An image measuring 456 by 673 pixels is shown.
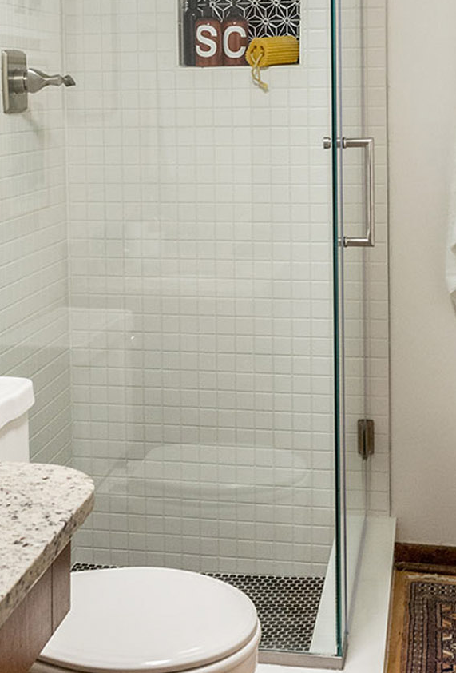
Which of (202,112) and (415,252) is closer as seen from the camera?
(202,112)

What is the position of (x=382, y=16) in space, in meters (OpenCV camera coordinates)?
(0.43, -0.89, 3.19)

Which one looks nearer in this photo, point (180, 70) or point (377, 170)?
point (180, 70)

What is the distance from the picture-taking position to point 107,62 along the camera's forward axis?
2441mm

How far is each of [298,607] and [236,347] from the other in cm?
59

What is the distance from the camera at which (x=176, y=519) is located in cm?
260

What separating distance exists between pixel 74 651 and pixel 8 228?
1036 millimetres

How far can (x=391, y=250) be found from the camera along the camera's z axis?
334cm

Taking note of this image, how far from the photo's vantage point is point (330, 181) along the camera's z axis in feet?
7.92

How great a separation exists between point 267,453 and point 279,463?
0.03 m

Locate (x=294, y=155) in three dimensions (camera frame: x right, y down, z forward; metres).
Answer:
(0.14, -0.38, 2.42)

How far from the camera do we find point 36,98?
2.50m

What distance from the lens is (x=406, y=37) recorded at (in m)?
3.23

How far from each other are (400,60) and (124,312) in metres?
1.23

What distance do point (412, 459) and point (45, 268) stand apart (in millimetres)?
1389

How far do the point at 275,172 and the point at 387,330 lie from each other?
1055 mm

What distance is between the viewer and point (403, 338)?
11.1 ft

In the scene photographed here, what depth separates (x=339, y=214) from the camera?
7.98 ft

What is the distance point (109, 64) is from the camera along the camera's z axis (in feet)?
8.01

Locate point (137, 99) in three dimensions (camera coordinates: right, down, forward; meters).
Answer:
(-0.19, -0.51, 2.45)

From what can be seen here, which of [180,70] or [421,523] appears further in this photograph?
[421,523]
